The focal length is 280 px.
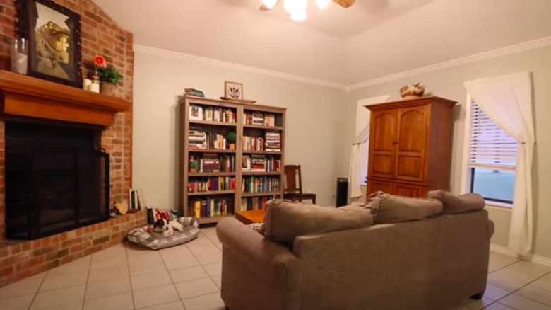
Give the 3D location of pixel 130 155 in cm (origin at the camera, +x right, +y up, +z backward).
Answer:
(-188, 0, -363)

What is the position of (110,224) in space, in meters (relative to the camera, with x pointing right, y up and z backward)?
(-1.84, -0.78, -3.13)

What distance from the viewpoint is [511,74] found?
3.29 meters

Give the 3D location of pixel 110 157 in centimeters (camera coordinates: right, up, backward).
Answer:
(-197, -3, -334)

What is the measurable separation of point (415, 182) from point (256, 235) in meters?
2.79

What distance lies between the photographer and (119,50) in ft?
11.3

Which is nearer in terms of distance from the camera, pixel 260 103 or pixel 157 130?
pixel 157 130

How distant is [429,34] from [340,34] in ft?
3.80

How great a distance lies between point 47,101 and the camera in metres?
2.52

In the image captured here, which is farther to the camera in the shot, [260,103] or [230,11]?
[260,103]

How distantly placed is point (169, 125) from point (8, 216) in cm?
201

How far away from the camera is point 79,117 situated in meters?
2.82

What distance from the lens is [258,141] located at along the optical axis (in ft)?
14.6

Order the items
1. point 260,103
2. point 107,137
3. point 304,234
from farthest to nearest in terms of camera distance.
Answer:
point 260,103 → point 107,137 → point 304,234

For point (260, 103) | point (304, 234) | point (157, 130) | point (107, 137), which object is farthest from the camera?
point (260, 103)

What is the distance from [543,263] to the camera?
3.03m

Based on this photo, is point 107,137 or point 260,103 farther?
point 260,103

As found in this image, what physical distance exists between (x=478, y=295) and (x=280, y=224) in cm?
191

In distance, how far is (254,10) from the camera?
349 cm

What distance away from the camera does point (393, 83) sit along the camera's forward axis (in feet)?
15.4

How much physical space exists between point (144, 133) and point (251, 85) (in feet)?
6.01

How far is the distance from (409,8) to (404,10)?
61 millimetres

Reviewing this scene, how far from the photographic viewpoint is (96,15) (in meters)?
3.15
